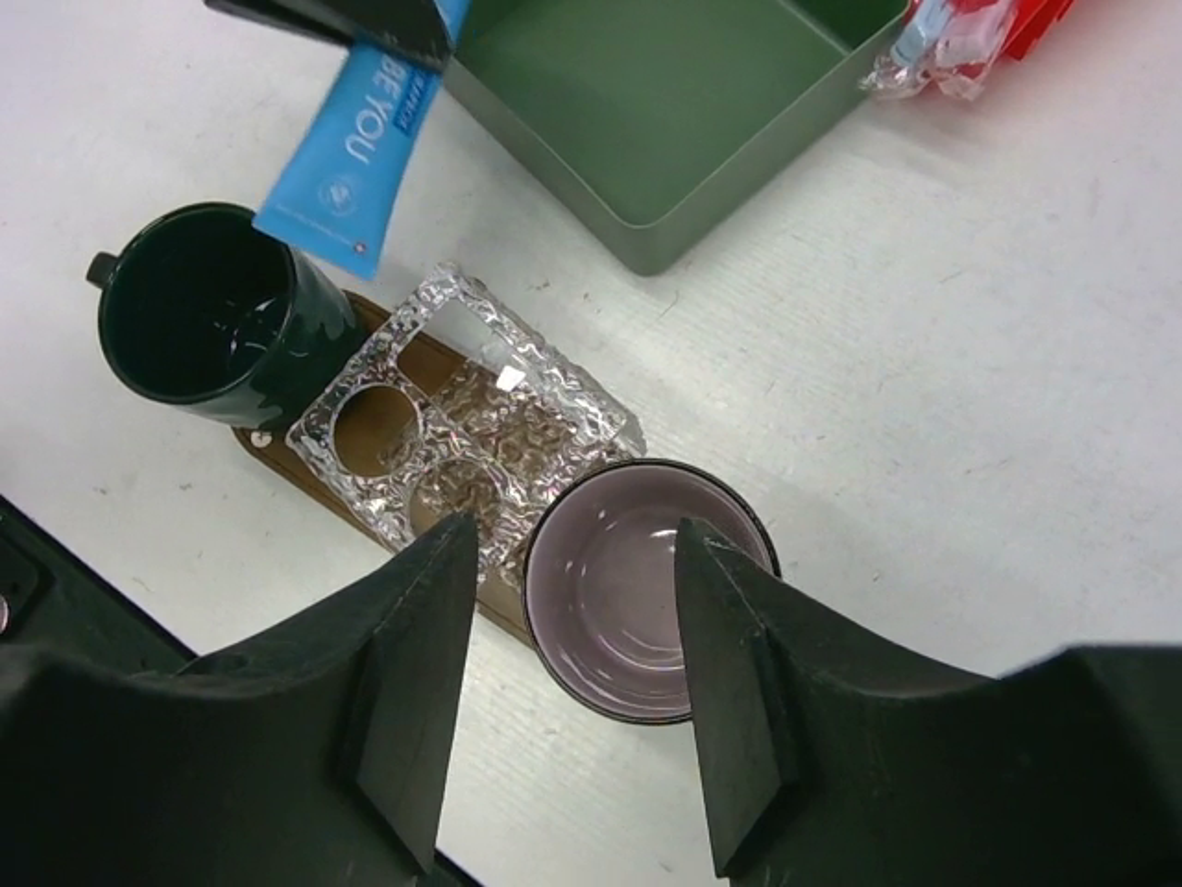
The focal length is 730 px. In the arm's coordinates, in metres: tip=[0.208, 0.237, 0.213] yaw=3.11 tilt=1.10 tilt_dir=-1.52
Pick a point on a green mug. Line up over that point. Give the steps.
Green mug: pixel (224, 328)
Spot straight below the gripper: (637, 573)
Gap right in the picture: about -0.209 m
Gap up in the picture: about 0.122 m
Picture right, in the arm's axes = (cos(yaw), sin(yaw)) = (cos(3.11), sin(3.11)) = (-1.000, 0.032)
Picture up, in the arm's axes = (-sin(yaw), cos(yaw)) = (-0.032, -1.000)
Move = gap right * picture right + gap up * picture up = -0.209 * (-1.000, 0.032) + 0.122 * (-0.032, -1.000) = (0.205, -0.129) m
New position = tip + move = (0.208, 0.237) + (0.205, -0.129) = (0.413, 0.108) m
Distance to move = sqrt(0.205^2 + (-0.129)^2) = 0.242 m
Lined up before moving (within 0.02 m)? 0.242 >= 0.02, so no
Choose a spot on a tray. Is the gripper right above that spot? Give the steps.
Tray: pixel (654, 111)
Spot straight below the gripper: (637, 573)
Gap right in the picture: about 0.008 m
Gap up in the picture: about 0.260 m
Picture right, in the arm's axes = (cos(yaw), sin(yaw)) = (cos(3.11), sin(3.11)) = (-1.000, 0.032)
Picture up, in the arm's axes = (-sin(yaw), cos(yaw)) = (-0.032, -1.000)
Move = gap right * picture right + gap up * picture up = 0.008 * (-1.000, 0.032) + 0.260 * (-0.032, -1.000) = (-0.016, -0.260) m
New position = tip + move = (0.208, 0.237) + (-0.016, -0.260) = (0.192, -0.023) m
Distance to move = sqrt((-0.016)^2 + (-0.260)^2) = 0.260 m
Lined up (within 0.02 m)? 0.260 >= 0.02, so no
